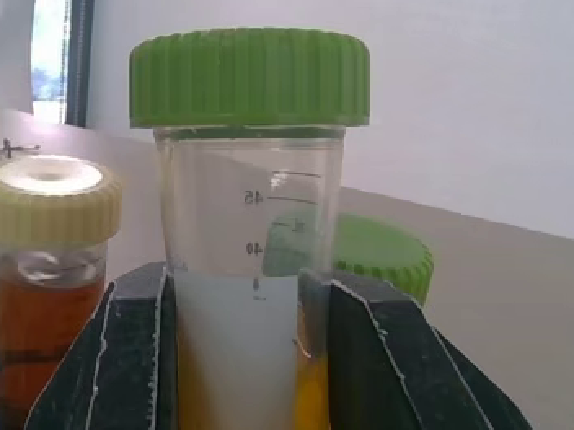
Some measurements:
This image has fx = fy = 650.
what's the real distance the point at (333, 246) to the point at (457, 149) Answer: A string stretched from the point at (333, 246) to the point at (457, 149) would measure 695 millimeters.
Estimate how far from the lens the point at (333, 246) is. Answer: From the lens, the point at (333, 246) is about 91 millimeters away.
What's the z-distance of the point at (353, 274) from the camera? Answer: The camera sees the point at (353, 274) at a depth of 96 millimeters.
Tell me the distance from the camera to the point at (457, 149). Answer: The z-distance from the camera to the point at (457, 149) is 756 millimeters.
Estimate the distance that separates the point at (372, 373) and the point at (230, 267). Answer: The estimated distance from the point at (230, 267) to the point at (372, 373) is 22 millimeters.
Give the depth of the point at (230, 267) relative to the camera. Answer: From where the picture was taken, the point at (230, 267) is about 83 millimeters away.
